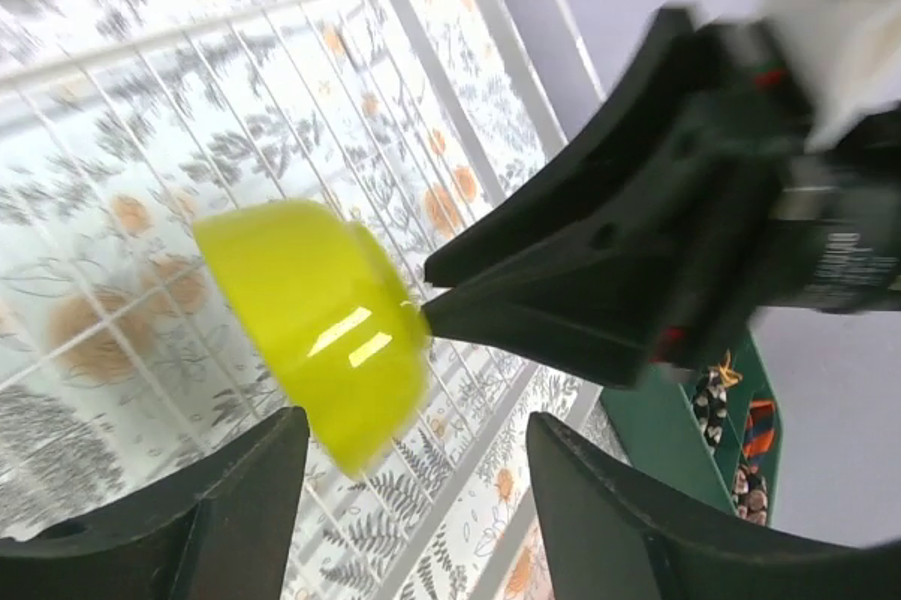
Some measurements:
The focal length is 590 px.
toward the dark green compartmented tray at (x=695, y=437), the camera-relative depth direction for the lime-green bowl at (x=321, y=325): farther
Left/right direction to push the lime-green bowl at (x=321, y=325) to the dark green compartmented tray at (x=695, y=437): right.
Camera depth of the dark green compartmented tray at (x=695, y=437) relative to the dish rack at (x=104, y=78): farther.
